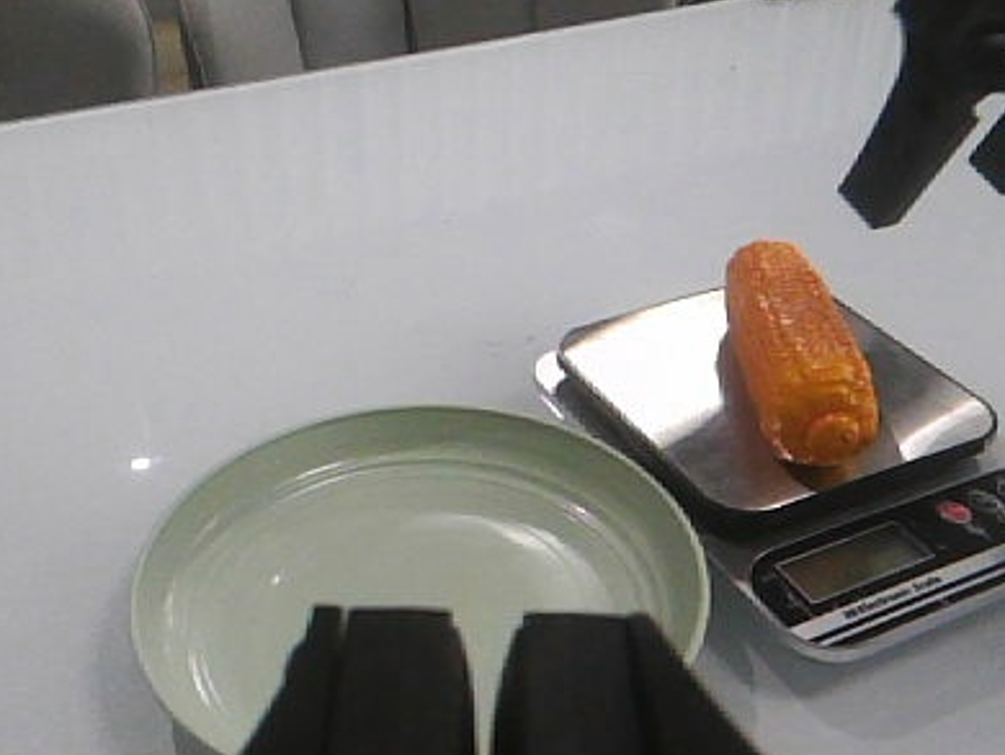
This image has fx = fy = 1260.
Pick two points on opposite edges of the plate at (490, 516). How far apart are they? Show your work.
Physical size: about 19.5 cm
Edges: (138, 573), (707, 597)
Size in pixels = sqrt((707 - 138)^2 + (597 - 573)^2) = 570 px
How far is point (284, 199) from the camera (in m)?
0.745
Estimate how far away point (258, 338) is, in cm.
61.9
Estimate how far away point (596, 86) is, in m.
0.894
